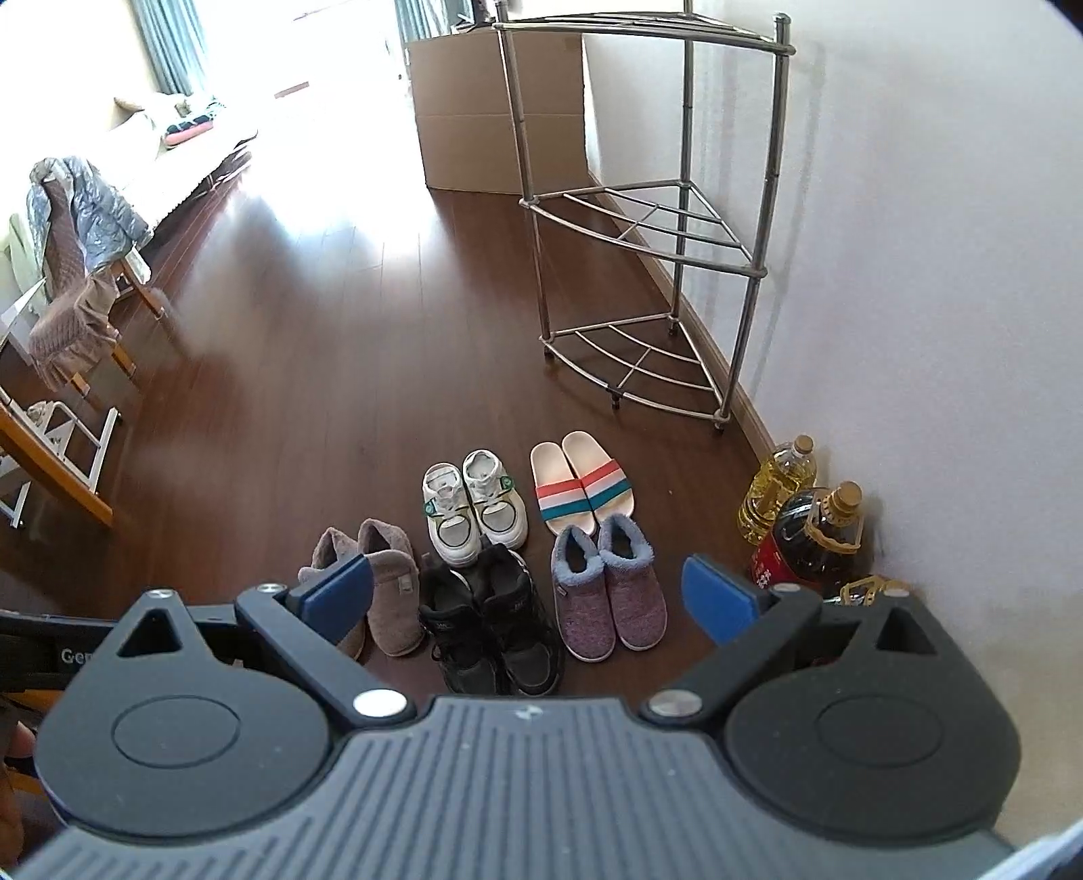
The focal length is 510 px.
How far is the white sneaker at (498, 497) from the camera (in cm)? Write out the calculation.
Physical size ≈ 9.2 cm
Edge pixels: (475, 507), (516, 491)
Size in pixels = sqrt((516 - 475)^2 + (507 - 491)^2) = 44 px
Depth = focal length * physical size / size in pixels = 510 * 9.2 / 44 = 106.6 cm
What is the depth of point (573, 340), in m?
1.326
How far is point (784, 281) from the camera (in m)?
0.726
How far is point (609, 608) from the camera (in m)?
0.861
